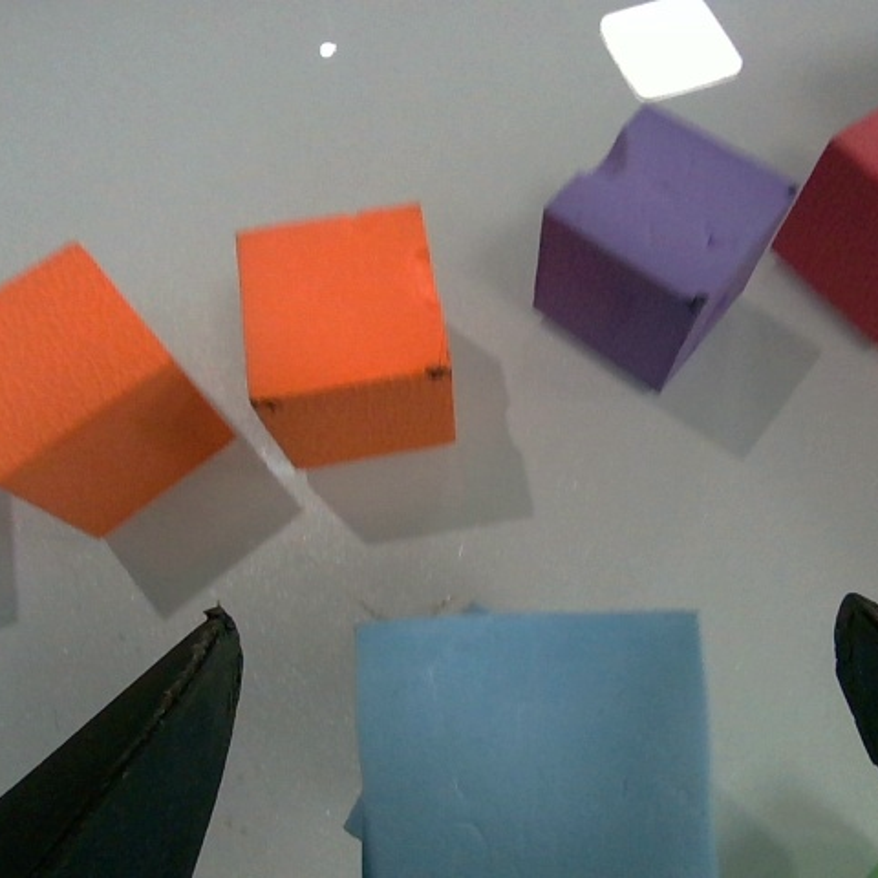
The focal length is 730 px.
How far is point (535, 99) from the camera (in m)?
0.32
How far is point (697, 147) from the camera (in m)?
0.24
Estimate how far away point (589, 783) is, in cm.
11.3
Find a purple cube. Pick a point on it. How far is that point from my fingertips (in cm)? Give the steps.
Where the fingertips would meet: at (515, 603), depth ~ 10.2 cm
Purple cube: at (657, 236), depth ~ 22.5 cm
Ahead = object depth - fingertip depth = 22.5 - 10.2 = 12.3 cm
Right of the fingertips ~ 5.5 cm
Down from the fingertips ~ -8.7 cm
Distance = sqrt(ahead**2 + right**2 + down**2) = sqrt(12.3**2 + 5.5**2 + (-8.7)**2) = 16.0 cm
